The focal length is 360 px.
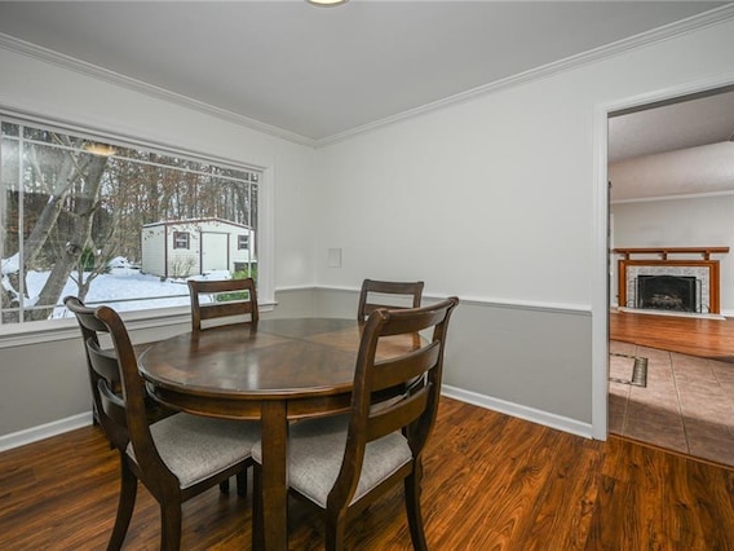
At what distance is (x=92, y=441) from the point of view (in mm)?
2195

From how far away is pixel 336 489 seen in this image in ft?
3.50

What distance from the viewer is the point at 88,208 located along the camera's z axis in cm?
249

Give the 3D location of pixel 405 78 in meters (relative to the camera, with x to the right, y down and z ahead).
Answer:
(0.27, -1.39, 2.58)

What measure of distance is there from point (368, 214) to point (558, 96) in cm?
177

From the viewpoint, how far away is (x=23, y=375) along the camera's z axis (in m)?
2.17

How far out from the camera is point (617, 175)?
588 centimetres

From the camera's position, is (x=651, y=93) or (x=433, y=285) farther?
(x=433, y=285)

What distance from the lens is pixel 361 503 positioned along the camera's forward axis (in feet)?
3.78

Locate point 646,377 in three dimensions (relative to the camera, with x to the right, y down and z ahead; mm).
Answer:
(2681, 974, 3587)

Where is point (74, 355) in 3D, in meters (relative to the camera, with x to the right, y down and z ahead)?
(-1.95, 0.53, 2.36)

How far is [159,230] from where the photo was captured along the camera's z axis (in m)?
2.87

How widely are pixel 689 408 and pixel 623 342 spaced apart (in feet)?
8.22

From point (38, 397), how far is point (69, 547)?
4.09 feet

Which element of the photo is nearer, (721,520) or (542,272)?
(721,520)

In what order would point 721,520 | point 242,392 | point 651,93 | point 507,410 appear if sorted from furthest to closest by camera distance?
point 507,410 → point 651,93 → point 721,520 → point 242,392

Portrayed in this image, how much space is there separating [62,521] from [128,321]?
4.44 ft

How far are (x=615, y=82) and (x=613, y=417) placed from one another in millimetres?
2240

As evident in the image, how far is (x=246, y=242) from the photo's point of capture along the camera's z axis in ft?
11.5

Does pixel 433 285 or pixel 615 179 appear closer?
pixel 433 285

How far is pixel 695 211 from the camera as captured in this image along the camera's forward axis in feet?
24.4

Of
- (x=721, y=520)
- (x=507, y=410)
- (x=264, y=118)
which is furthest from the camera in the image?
(x=264, y=118)

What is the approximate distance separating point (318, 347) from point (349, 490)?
0.67 m
